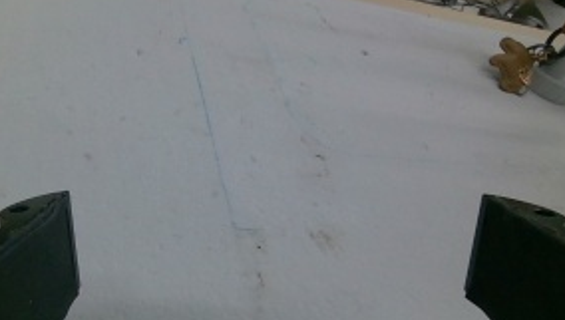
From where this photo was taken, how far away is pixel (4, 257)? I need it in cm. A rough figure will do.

6

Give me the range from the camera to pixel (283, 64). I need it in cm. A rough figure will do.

30

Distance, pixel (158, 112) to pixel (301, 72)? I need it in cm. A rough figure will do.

12

